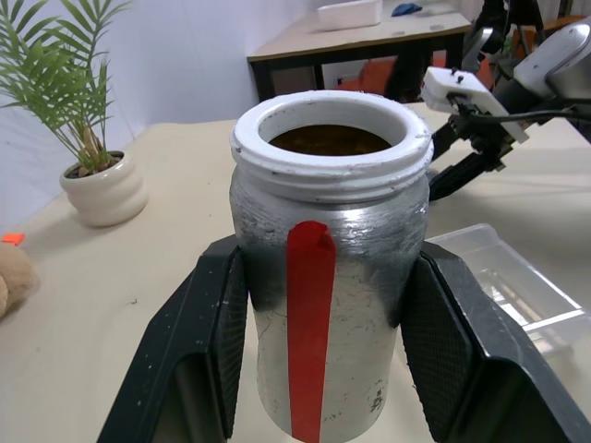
Determine whether the surface at (360, 254) or the surface at (573, 385) is closer to the camera. Answer in a sentence. The surface at (360, 254) is closest.
Estimate the distance between the camera and the surface at (126, 171). Answer in a sentence. I'd say 0.476 m.
So how far away from us is the surface at (492, 201) in this picture? Tell me briefly. Around 0.380 m.
